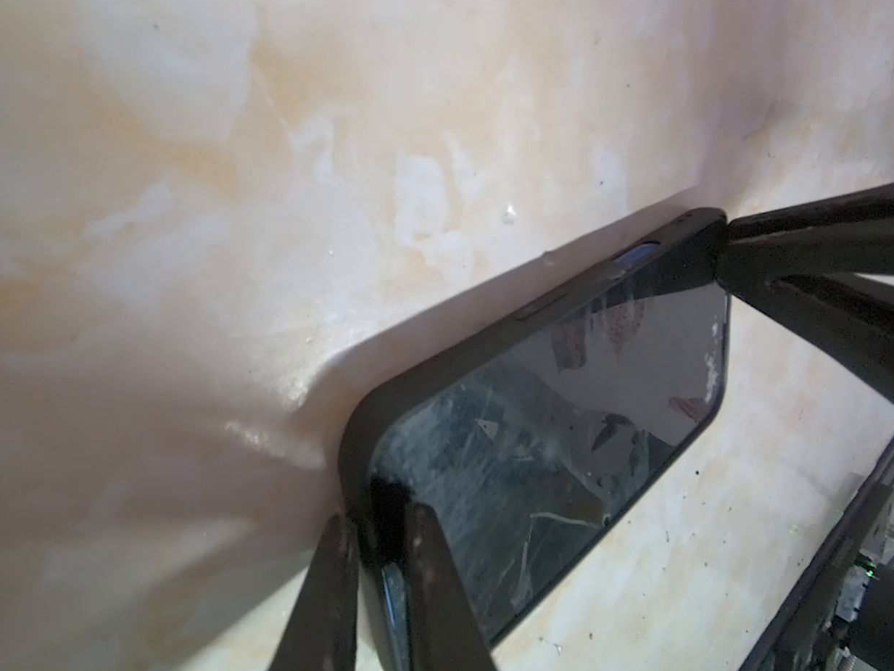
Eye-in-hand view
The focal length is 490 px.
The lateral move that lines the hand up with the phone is 3.7 cm right.
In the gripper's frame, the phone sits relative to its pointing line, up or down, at 0.4 cm up.
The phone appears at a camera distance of 11.4 cm.
